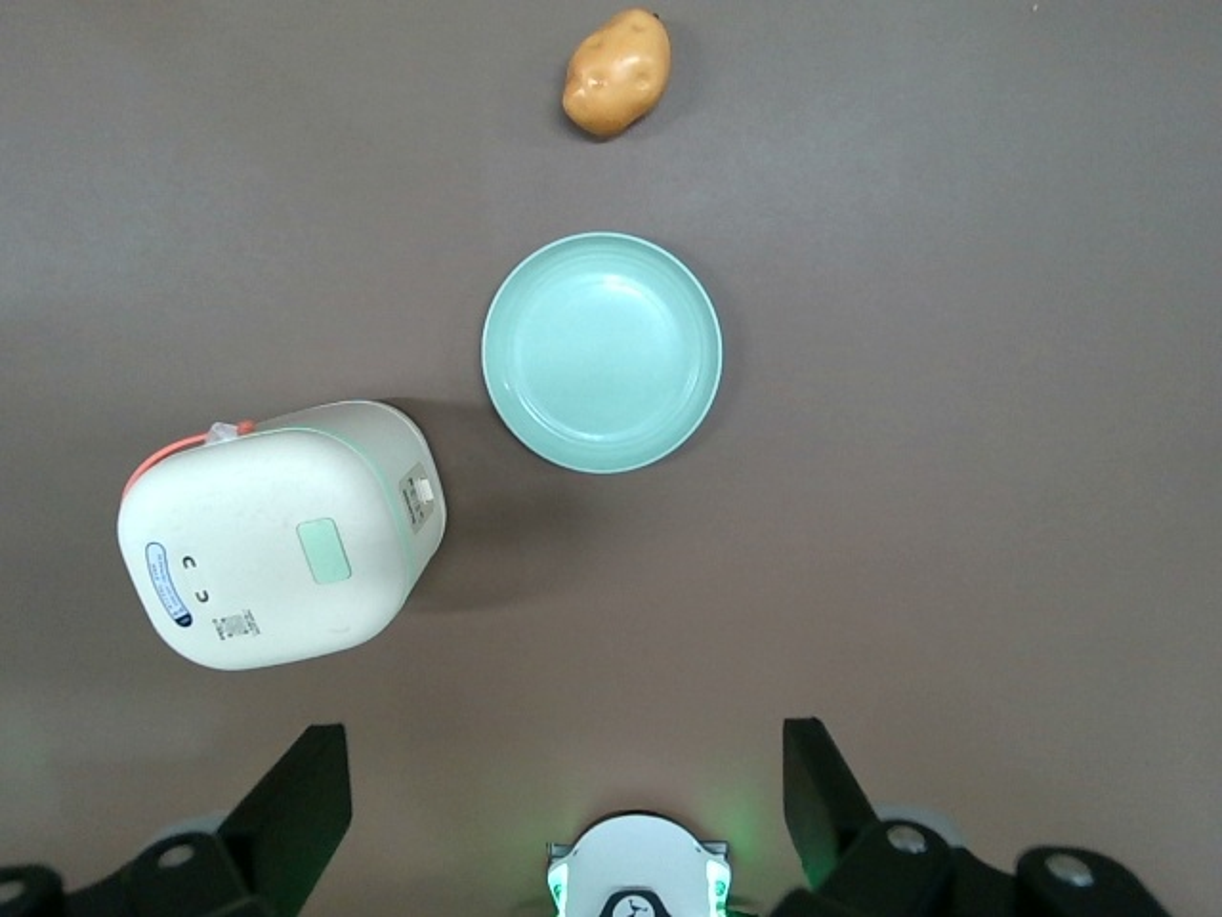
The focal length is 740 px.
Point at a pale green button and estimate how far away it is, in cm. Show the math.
Pixel: (319, 535)
Endpoints: (314, 521), (333, 581)
Size in pixels = sqrt((333 - 314)**2 + (581 - 521)**2) = 63 px
Real size ~ 4.3 cm
Depth = focal length * real size / size in pixels = 740 * 4.3 / 63 = 50.5 cm
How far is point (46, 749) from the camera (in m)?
0.753
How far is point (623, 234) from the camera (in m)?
0.603
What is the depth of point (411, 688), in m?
0.720
